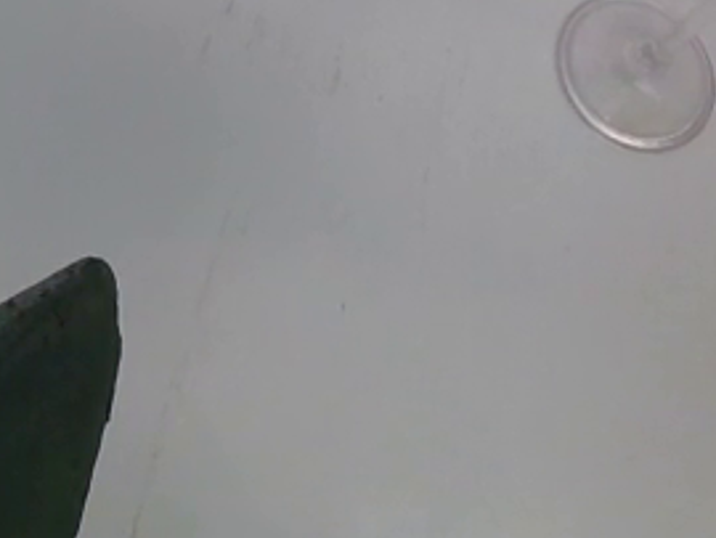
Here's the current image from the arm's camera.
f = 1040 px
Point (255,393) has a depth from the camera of 13.6 in.
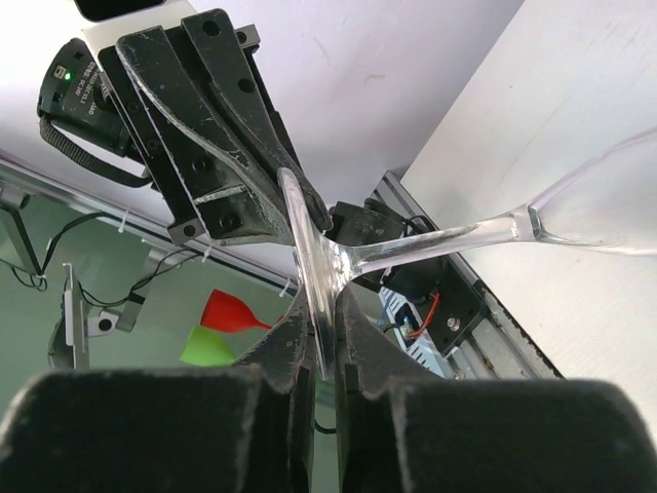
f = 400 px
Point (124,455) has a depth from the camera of 1.2 in.
